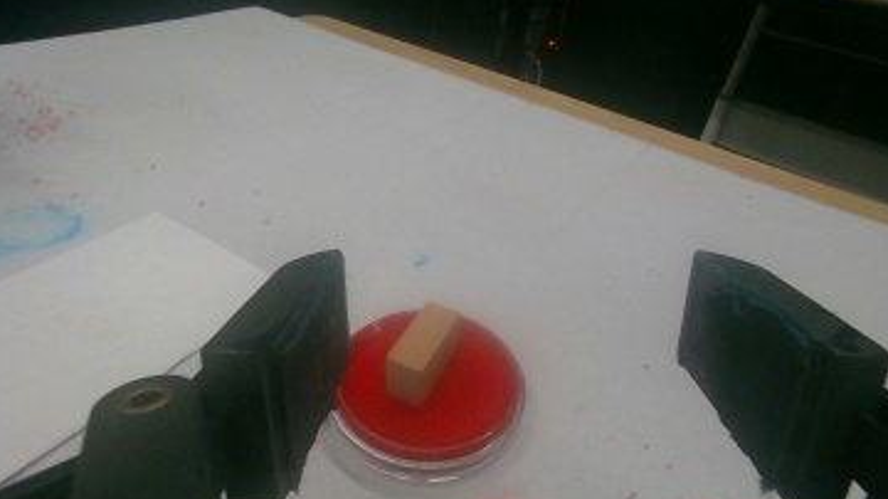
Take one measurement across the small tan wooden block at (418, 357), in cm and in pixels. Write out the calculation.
Actual size: about 3.9 cm
Edges: (395, 397), (447, 310)
Size in pixels = sqrt((447 - 395)^2 + (397 - 310)^2) = 101 px
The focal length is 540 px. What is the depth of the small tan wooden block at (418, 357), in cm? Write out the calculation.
Depth = focal length * actual size / size in pixels = 540 * 3.9 / 101 = 20.9 cm
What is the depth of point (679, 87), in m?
1.59
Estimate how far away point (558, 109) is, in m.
0.54
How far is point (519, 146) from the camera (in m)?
0.43
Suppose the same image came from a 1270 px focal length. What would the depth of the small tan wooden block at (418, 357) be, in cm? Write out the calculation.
Depth = focal length * actual size / size in pixels = 1270 * 3.9 / 101 = 49.0 cm
